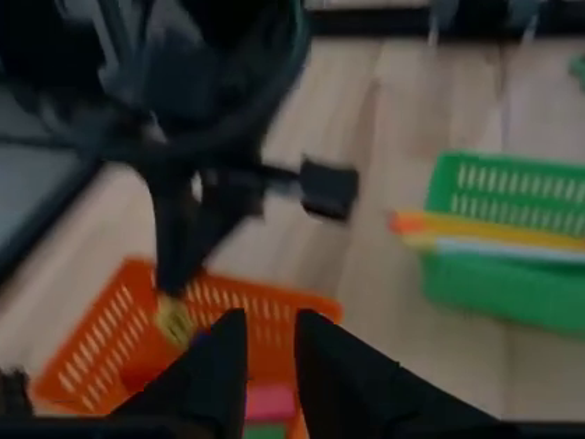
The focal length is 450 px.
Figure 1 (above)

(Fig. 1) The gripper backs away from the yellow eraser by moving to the right.
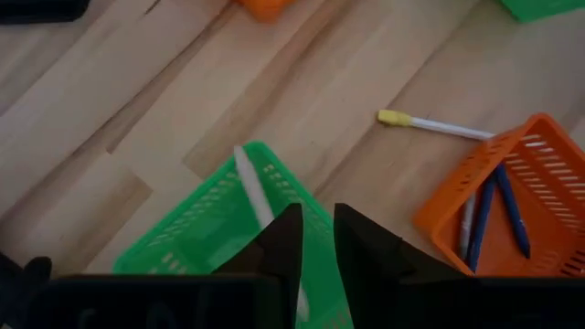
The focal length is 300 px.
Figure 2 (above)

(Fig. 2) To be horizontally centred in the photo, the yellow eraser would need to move left.
